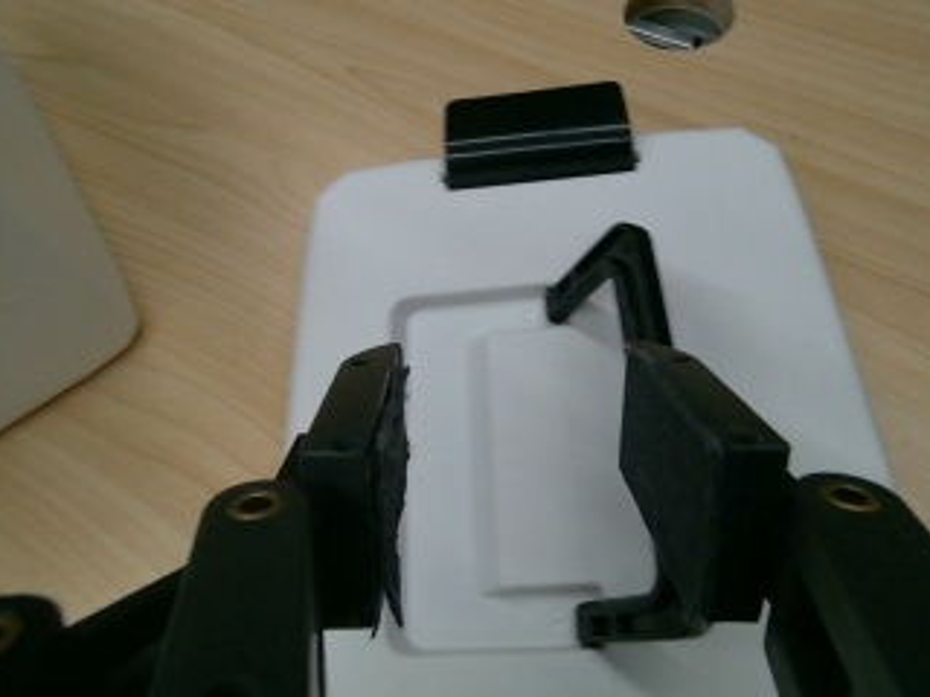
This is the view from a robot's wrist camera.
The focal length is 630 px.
camera-to-black clasp distance - 0.222 meters
the black clasp length - 0.065 meters
